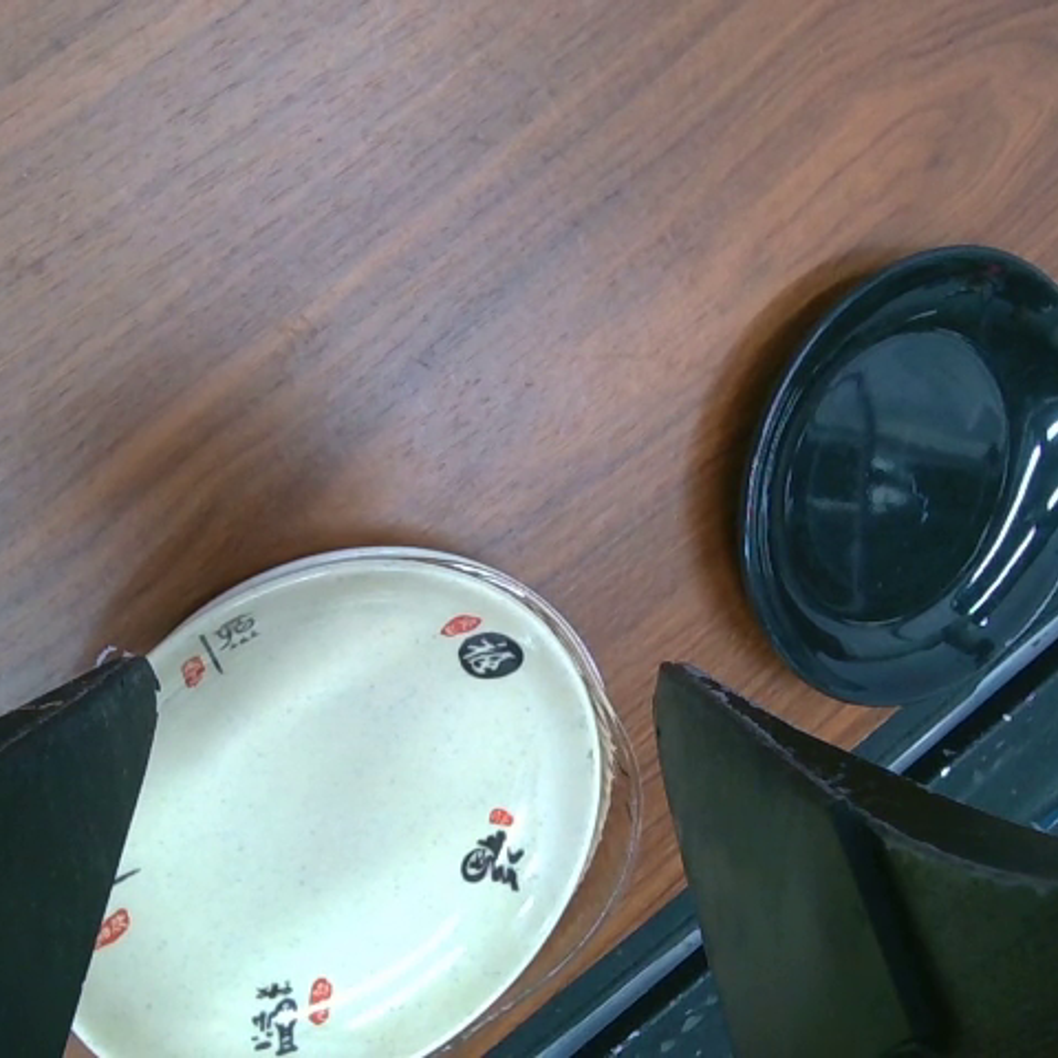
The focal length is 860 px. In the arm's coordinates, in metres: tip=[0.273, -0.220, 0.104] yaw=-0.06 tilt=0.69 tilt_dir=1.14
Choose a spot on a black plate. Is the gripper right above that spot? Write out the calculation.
Black plate: pixel (929, 457)
Spot straight below the gripper: (338, 586)
Error right in the image ≈ 0.207 m
Error up in the image ≈ 0.022 m
Image right, in the arm's axes = (cos(yaw), sin(yaw)) = (cos(-0.06), sin(-0.06)) = (0.998, -0.060)
Image up, in the arm's axes = (-sin(yaw), cos(yaw)) = (0.060, 0.998)
Move = error right × image right + error up × image up = 0.207 × (0.998, -0.060) + 0.022 × (0.060, 0.998) = (0.208, 0.010) m
Target = tip + move = (0.273, -0.220) + (0.208, 0.010) = (0.481, -0.210) m
Distance to move = √(0.208² + 0.010²) = 0.208 m
Lined up (within 0.02 m)? 0.208 ≥ 0.02, so no
